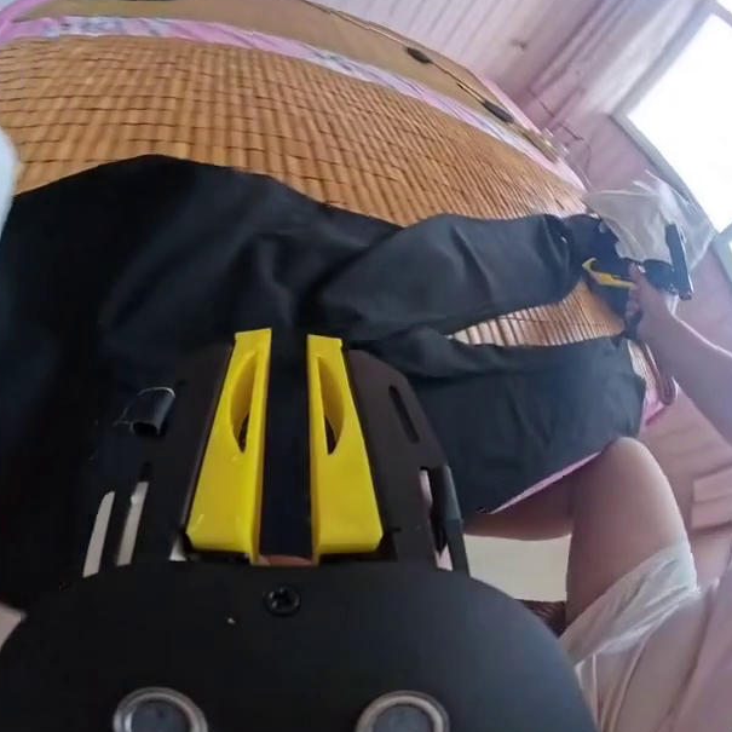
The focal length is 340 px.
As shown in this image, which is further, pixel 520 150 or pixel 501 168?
pixel 520 150

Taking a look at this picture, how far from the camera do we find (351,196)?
1.628ft

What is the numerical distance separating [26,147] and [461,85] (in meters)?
1.84

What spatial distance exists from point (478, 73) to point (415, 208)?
7.765 ft

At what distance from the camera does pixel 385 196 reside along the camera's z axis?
1.776 feet

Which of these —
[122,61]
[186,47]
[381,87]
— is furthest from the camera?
[381,87]

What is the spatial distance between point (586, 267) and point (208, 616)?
3.596 ft

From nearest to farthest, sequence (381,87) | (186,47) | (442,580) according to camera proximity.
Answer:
(442,580) → (186,47) → (381,87)

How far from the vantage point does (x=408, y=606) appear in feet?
0.17

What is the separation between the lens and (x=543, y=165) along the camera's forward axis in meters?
1.30

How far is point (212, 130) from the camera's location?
41.4cm

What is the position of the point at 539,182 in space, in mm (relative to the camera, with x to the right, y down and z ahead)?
(677, -653, 1095)

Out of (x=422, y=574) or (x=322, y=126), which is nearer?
(x=422, y=574)

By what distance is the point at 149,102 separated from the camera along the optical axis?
375 mm

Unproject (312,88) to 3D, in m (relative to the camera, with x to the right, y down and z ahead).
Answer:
(-0.094, -0.638, 0.622)

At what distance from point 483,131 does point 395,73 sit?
0.39 metres

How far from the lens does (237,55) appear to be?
567mm

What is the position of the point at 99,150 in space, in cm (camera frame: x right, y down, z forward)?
(-34.4, -28.8, 30.1)

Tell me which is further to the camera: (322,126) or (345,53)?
(345,53)

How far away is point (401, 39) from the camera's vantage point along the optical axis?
1.42 meters

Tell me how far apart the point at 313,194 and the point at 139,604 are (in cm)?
51.2

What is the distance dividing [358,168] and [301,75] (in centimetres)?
39.4

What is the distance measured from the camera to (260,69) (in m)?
0.57
